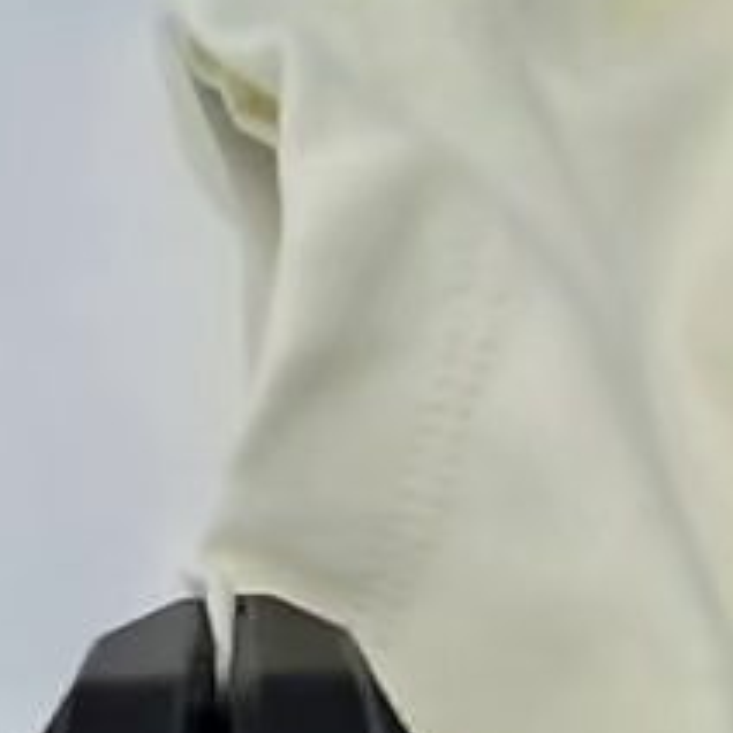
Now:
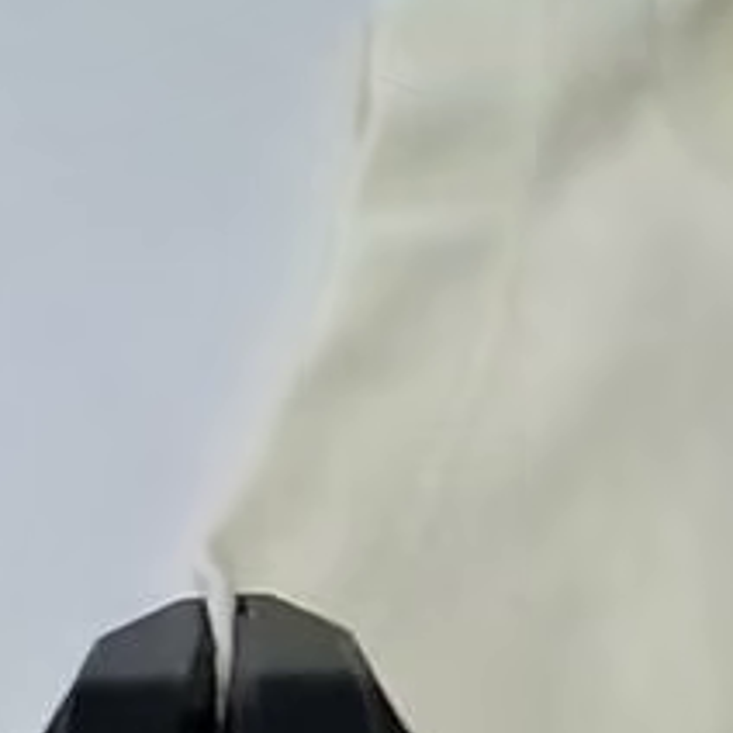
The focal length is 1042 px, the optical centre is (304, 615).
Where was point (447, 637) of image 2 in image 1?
[108, 485]
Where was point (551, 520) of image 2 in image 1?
[235, 364]
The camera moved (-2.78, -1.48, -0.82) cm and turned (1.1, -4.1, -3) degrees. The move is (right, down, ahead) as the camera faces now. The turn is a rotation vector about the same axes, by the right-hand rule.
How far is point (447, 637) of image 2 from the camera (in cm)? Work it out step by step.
Match in image 1: (108, 485)
Lens distortion: small
Corrected for the turn = (108, 485) rotated by (-1.1, 4.1, 3) degrees = (191, 499)
Disparity in x = 191 − 447 = -256 px
Pixels from centre = 191 − 304 = -113 px
Depth = (focal length × move right − pixels from centre × move ahead) / disparity = (1042 × (-2.78) − (-113) × (-0.82)) / (-256) = (-2896.76 − 92.66) / (-256) = -2989.42 / (-256) = 11.7 cm
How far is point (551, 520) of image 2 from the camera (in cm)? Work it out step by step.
Match in image 1: (235, 364)
Lens distortion: small
Corrected for the turn = (235, 364) rotated by (-1.1, 4.1, 3) degrees = (322, 384)
Disparity in x = 322 − 551 = -229 px
Pixels from centre = 322 − 304 = 18 px
Depth = (focal length × move right − pixels from centre × move ahead) / disparity = (1042 × (-2.78) − 18 × (-0.82)) / (-229) = (-2896.76 − (-14.76)) / (-229) = -2882 / (-229) = 12.6 cm
